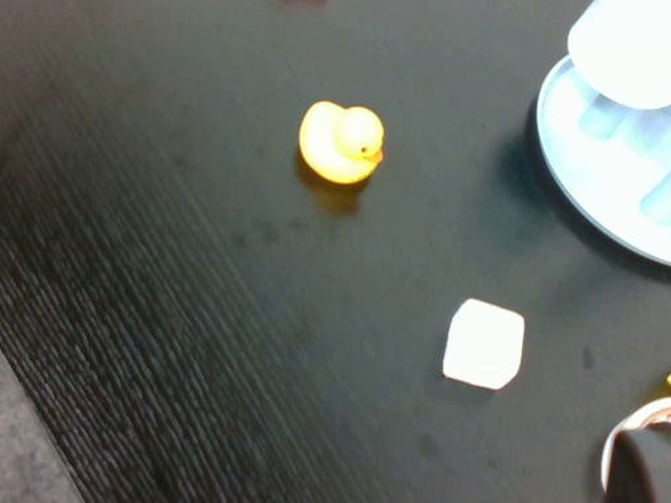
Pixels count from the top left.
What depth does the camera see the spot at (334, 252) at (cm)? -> Its depth is about 44.8 cm.
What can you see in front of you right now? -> I can see a yellow rubber duck, a white block with rounded corners, part of a round pale blue dish with a white object over it, and part of a round white-rimmed item near the gripper, all on a dark surface.
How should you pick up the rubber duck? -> Grip it gently around the body so you don't squash it or let it slip.
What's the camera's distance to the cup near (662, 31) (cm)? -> It's about 43.0 cm away.
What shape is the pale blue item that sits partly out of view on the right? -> It looks round, with a curved rim like a plate or dish.
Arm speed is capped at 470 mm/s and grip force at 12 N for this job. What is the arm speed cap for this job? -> The arm speed is capped at 470 mm/s.
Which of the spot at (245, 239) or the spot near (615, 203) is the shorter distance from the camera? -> The spot at (245, 239) is the nearer one.
